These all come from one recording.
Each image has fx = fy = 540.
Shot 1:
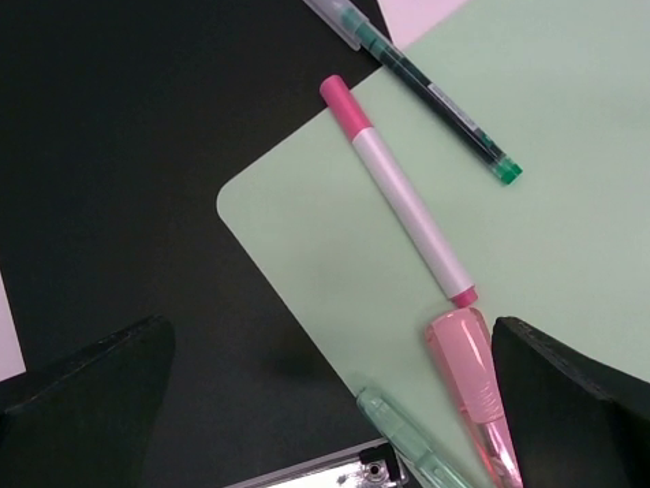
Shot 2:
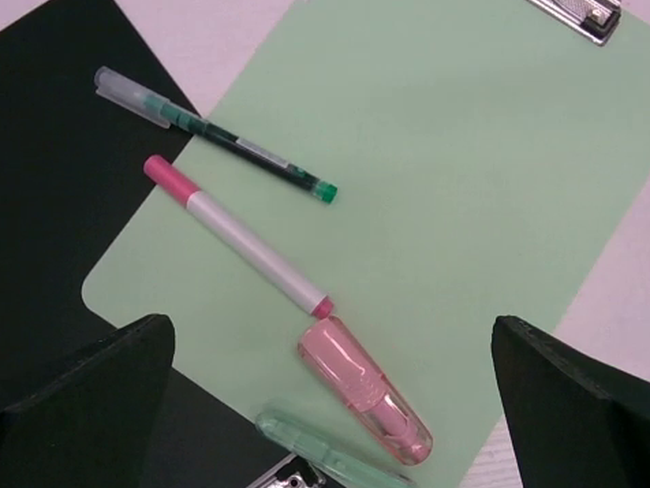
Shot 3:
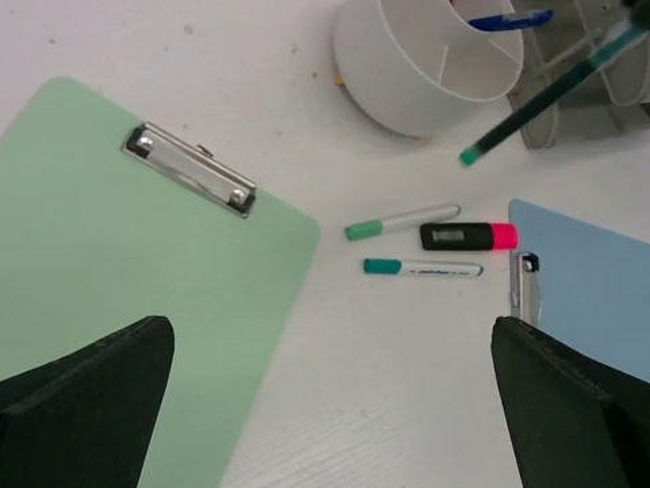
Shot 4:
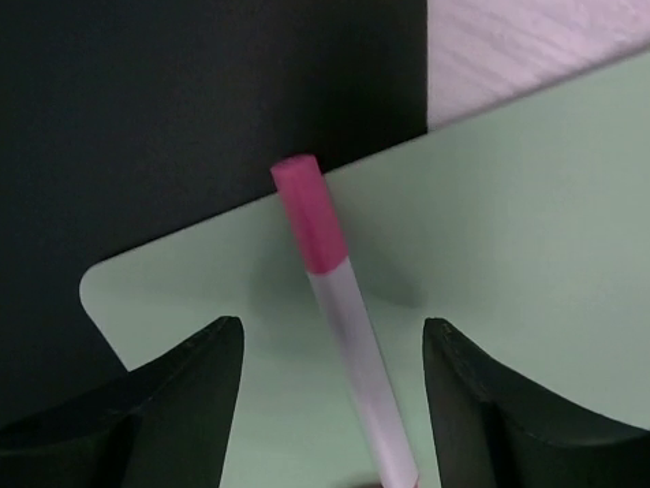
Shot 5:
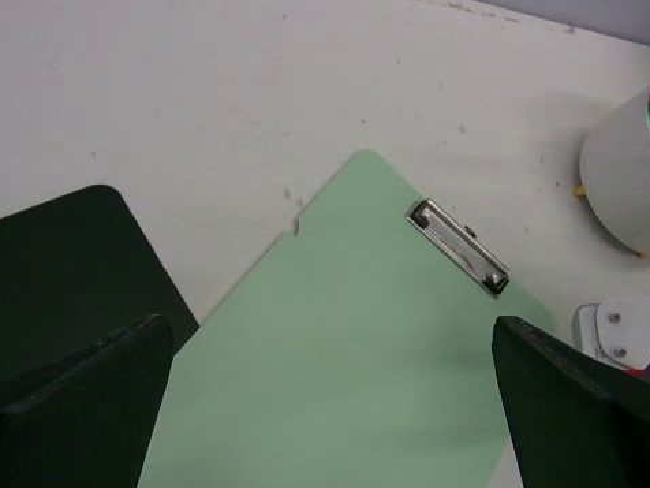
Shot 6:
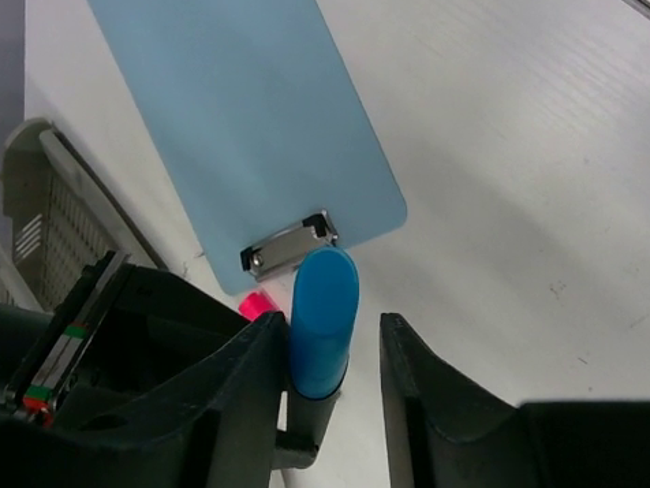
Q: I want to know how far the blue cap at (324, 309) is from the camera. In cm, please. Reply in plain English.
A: Around 12.2 centimeters.
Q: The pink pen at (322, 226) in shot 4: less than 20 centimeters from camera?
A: Yes.
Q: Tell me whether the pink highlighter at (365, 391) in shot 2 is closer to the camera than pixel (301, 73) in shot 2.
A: Yes.
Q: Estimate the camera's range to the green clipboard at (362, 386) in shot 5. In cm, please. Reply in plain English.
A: The green clipboard at (362, 386) in shot 5 sits about 35.0 centimeters away.
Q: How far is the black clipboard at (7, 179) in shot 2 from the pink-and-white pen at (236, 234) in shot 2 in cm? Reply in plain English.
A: About 12.9 centimeters apart.
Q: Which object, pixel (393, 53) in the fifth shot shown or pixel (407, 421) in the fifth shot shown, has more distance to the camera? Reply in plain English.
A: Pixel (393, 53) in the fifth shot shown is the farther one.
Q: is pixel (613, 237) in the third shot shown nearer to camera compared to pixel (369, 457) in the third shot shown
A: No.
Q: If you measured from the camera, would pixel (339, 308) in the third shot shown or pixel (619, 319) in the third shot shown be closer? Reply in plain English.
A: Pixel (339, 308) in the third shot shown, it seems.
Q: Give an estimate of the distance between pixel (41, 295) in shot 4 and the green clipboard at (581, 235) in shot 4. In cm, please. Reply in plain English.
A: Roughly 16.7 centimeters in a straight line.
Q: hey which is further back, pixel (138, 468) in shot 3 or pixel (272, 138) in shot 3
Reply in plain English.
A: I'd go with pixel (272, 138) in shot 3.
